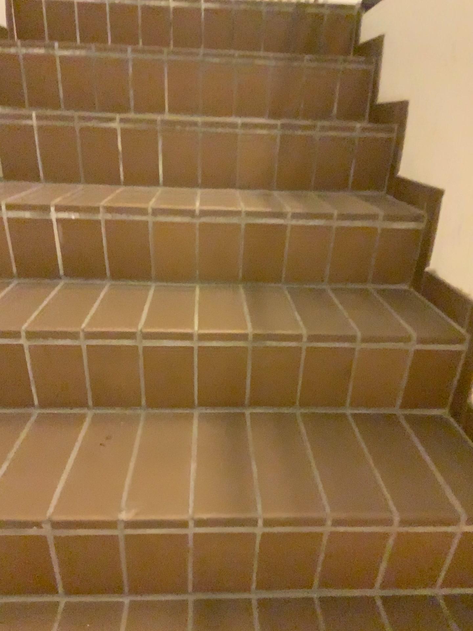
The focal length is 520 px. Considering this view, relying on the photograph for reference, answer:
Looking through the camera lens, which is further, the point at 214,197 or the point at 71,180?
the point at 71,180

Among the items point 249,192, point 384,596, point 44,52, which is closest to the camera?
point 384,596

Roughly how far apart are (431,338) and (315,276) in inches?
13.1

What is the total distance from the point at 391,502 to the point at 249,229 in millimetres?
645

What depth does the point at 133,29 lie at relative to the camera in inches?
68.0

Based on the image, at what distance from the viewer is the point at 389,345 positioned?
98 centimetres

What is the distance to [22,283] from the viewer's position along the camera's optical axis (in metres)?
1.16

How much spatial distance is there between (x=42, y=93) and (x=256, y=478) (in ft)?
4.31

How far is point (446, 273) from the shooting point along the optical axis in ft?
3.60

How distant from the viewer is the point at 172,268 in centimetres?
121

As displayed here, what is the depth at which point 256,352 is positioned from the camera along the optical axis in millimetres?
1002

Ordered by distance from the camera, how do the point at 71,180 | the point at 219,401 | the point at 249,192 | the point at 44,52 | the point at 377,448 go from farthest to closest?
the point at 44,52 → the point at 71,180 → the point at 249,192 → the point at 219,401 → the point at 377,448

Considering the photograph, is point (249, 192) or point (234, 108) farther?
point (234, 108)

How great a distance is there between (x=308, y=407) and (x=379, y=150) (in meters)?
0.75

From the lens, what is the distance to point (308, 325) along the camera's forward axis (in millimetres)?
1014

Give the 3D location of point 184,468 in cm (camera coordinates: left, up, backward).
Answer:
(9, -27, -89)

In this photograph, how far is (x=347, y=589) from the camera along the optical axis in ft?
2.81

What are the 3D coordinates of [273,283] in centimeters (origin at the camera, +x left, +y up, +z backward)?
(-9, 6, -123)

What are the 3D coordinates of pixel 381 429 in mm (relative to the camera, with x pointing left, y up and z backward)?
(-284, -234, -1009)

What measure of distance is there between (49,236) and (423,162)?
2.91 feet

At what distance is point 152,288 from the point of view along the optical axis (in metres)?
1.18

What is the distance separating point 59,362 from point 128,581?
1.34 feet

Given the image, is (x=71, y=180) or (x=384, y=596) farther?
(x=71, y=180)
